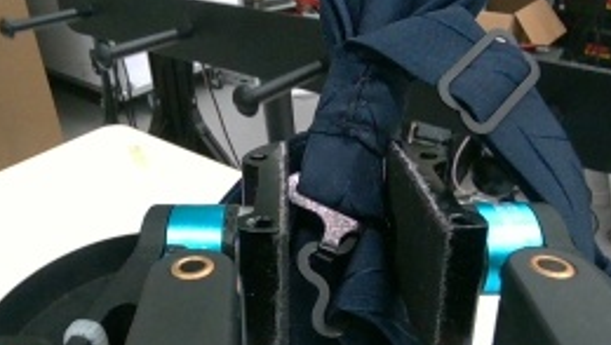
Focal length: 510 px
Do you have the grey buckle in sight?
Yes

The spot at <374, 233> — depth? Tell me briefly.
I'd say 98 millimeters.

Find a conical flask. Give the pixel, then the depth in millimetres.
This photo doesn't show any conical flask.

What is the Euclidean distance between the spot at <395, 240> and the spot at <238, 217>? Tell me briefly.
Around 32 millimeters.

